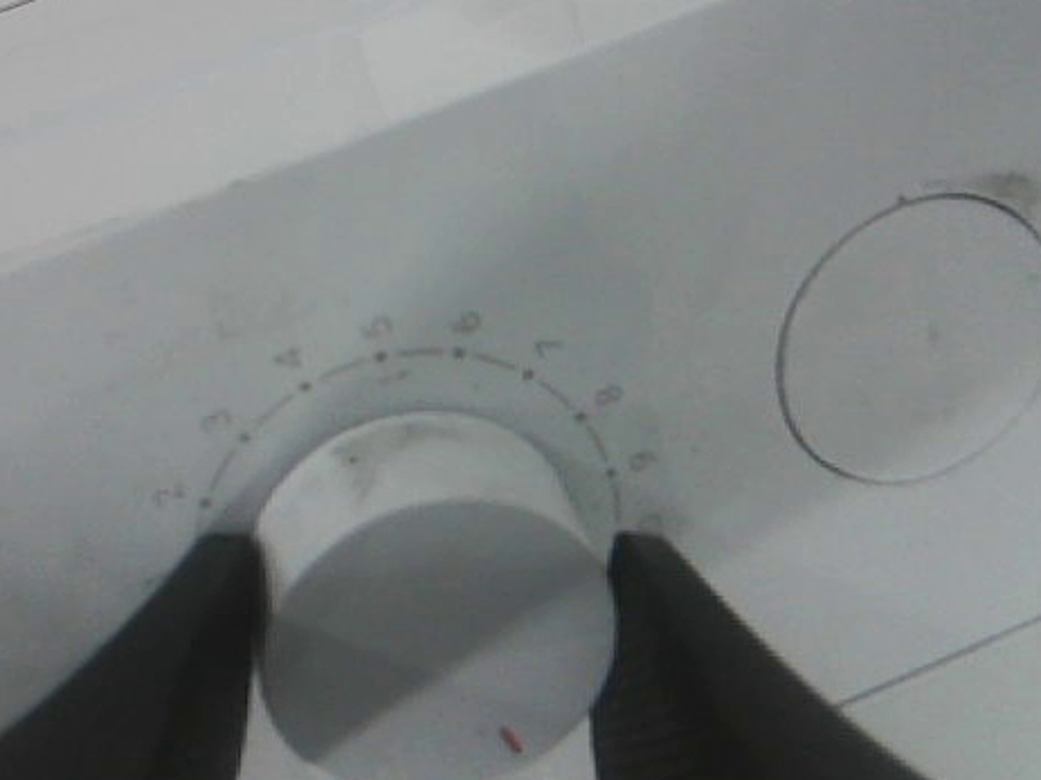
Question: Do you know how wide the round button is, in cm? Just the number.
Answer: 3.4

